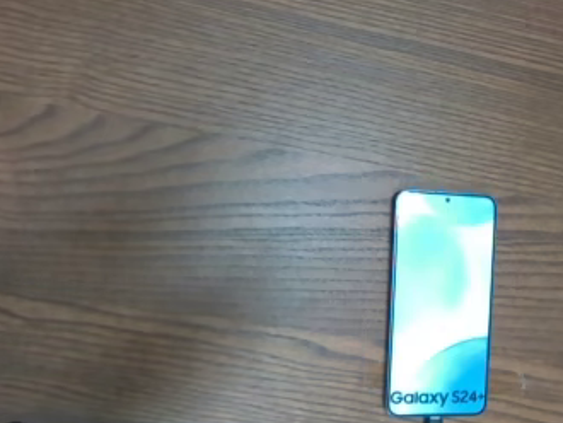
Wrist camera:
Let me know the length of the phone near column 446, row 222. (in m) 0.155 meters
